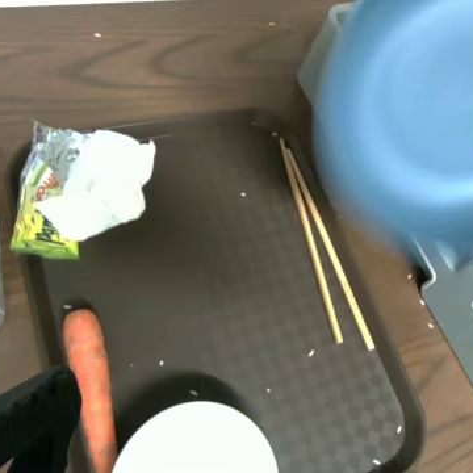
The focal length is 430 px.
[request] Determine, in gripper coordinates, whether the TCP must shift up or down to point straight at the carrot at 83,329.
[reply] Down.
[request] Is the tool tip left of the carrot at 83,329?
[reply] No.
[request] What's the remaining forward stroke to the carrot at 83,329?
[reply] 19.9 cm.
